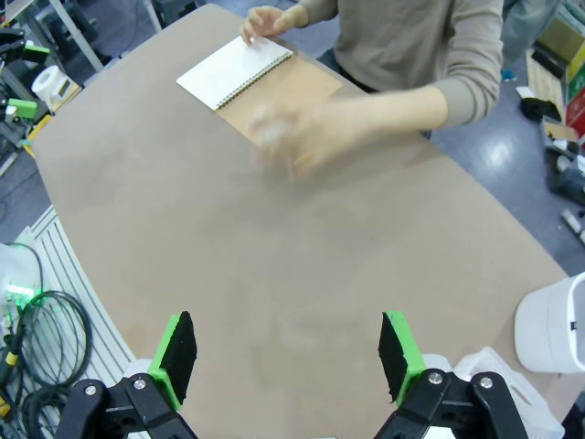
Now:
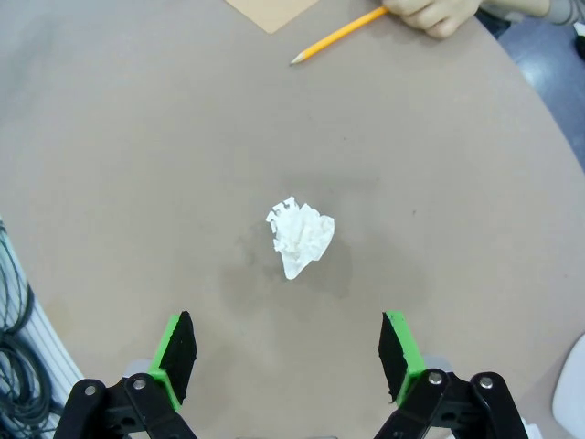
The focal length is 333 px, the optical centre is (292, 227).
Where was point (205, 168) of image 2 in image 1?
[246, 227]
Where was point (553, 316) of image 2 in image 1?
[491, 286]
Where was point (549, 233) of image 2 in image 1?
[470, 233]
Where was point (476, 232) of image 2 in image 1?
[416, 241]
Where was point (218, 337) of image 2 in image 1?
[262, 330]
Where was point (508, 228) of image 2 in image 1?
[437, 235]
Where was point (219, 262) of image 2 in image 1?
[260, 280]
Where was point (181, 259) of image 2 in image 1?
[235, 282]
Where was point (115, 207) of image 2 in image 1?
[187, 256]
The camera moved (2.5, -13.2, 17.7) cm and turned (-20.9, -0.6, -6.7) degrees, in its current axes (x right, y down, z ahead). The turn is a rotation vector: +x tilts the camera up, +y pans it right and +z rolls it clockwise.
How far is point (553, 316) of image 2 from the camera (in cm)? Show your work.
Match in image 1: (491, 286)
Lens distortion: too large to triangulate
Depth by eye ≈ 26.7 cm
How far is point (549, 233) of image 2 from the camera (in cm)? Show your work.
Match in image 1: (470, 233)
Lens distortion: too large to triangulate
Depth by eye ≈ 26.8 cm
